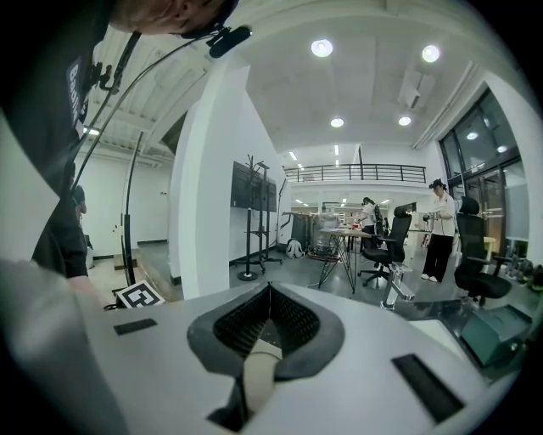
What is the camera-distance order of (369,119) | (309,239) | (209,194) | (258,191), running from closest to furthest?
1. (209,194)
2. (258,191)
3. (309,239)
4. (369,119)

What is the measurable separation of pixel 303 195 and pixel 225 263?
6537 mm

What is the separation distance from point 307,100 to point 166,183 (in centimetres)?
579.0

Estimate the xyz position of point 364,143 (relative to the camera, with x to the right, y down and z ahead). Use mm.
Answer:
(4849, -3901, 5270)

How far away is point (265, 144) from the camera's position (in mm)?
2767

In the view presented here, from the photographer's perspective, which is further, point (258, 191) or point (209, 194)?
point (258, 191)

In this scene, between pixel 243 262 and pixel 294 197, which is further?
pixel 294 197

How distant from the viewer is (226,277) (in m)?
0.803

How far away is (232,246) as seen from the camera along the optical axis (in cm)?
213.6

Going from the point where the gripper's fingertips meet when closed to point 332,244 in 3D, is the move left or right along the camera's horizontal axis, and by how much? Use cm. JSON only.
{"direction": "right", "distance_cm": 135.1}

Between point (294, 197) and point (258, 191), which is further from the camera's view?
point (294, 197)

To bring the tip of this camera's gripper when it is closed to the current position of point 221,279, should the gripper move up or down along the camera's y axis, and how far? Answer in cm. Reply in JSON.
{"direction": "down", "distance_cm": 35.5}

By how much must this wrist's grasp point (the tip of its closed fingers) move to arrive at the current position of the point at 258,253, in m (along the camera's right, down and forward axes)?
(-0.294, 0.754, 2.692)

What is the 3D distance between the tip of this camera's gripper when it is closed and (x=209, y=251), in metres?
0.687

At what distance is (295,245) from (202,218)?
8.143 feet

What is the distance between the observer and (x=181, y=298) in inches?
40.56

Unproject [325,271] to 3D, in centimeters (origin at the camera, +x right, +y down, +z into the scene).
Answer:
(93.3, 93.6, 203.5)

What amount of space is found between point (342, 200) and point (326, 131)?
3.708 m

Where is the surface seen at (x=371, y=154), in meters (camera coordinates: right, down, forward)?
(5.032, -3.212, 5.118)

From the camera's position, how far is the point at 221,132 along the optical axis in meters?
0.673

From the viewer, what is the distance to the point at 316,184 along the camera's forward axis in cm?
593.7

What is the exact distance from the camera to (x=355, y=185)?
5.199 m

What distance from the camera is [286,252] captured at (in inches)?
116.37

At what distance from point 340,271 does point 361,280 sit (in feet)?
1.447

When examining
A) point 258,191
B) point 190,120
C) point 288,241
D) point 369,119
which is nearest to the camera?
point 190,120

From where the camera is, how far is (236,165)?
5.442 feet

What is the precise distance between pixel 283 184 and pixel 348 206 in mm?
4976
